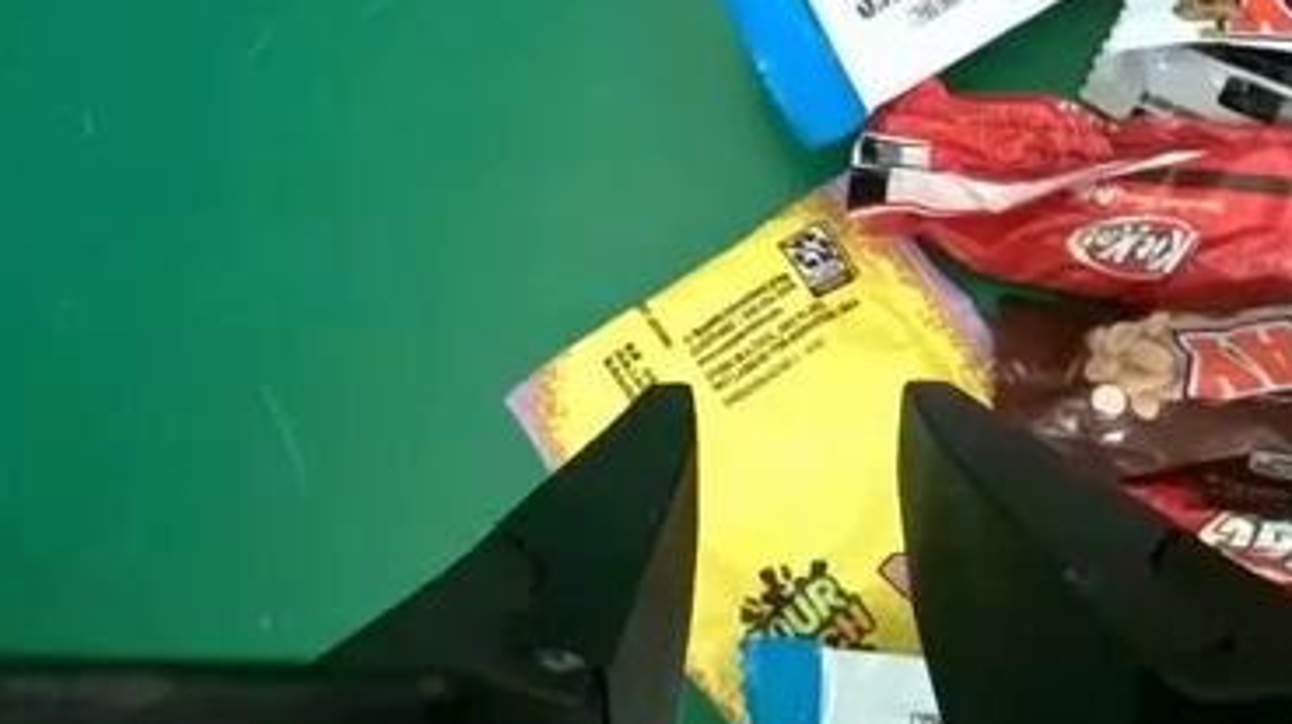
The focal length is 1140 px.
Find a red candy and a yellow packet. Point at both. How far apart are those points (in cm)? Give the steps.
Red candy: pixel (1150, 211), depth ~ 17.7 cm
Yellow packet: pixel (817, 316), depth ~ 19.6 cm
Offset across the image ~ 5.3 cm
Depth offset = 19.6 - 17.7 = 1.9 cm
Distance = sqrt(offset across the image**2 + depth offset**2) = sqrt(5.3**2 + 1.9**2) = 5.6 cm
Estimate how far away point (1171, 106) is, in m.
0.189
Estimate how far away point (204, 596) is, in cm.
20.8
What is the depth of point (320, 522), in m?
0.208
